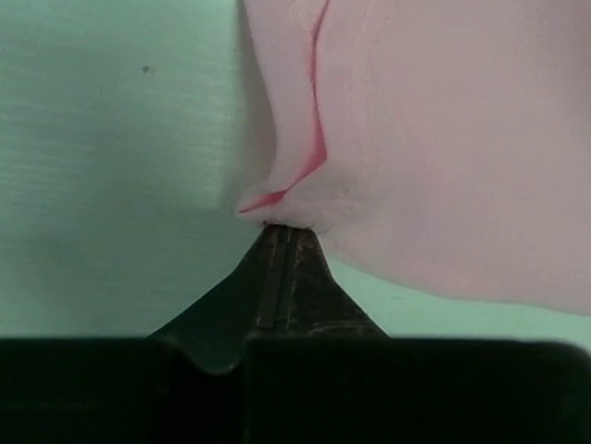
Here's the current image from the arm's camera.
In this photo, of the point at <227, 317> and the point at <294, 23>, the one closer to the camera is the point at <227, 317>.
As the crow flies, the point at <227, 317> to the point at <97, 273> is 3.1 in.
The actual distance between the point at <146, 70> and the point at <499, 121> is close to 3.8 in.
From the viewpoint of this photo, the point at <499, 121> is 6.3 in away.
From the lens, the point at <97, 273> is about 6.2 in away.
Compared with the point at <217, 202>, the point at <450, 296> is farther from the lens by 1.0 in.
